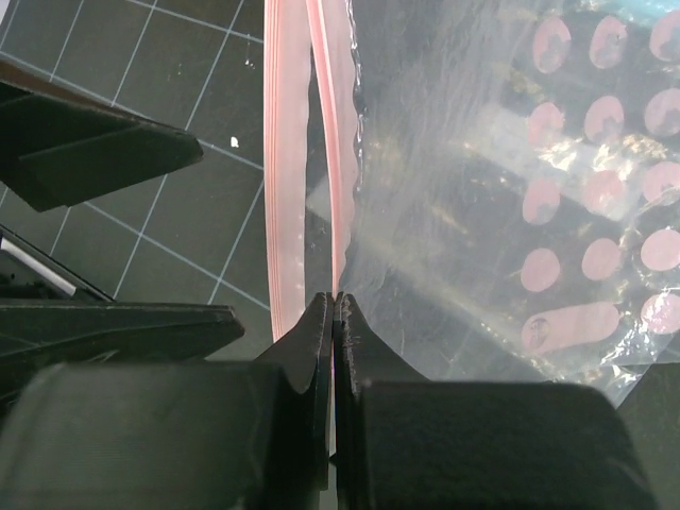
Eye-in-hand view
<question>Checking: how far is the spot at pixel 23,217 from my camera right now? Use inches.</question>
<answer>18.5 in</answer>
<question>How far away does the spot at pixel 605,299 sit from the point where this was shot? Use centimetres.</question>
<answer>28.2 cm</answer>
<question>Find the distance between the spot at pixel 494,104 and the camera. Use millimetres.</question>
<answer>317 mm</answer>
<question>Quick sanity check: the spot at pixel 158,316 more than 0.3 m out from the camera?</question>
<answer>no</answer>
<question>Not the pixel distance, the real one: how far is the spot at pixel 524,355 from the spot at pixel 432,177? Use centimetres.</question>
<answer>14.8 cm</answer>
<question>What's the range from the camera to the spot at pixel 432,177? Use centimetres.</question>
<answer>32.7 cm</answer>
